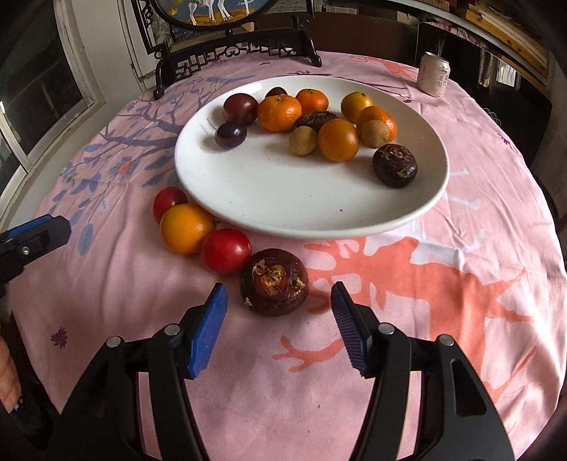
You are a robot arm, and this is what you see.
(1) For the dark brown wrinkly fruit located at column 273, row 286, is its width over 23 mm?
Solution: yep
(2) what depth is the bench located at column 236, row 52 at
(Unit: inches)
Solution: 15.1 in
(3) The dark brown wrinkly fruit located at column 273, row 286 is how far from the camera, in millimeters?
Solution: 115 mm
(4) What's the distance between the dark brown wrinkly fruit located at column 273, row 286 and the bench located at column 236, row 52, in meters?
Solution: 0.542 m
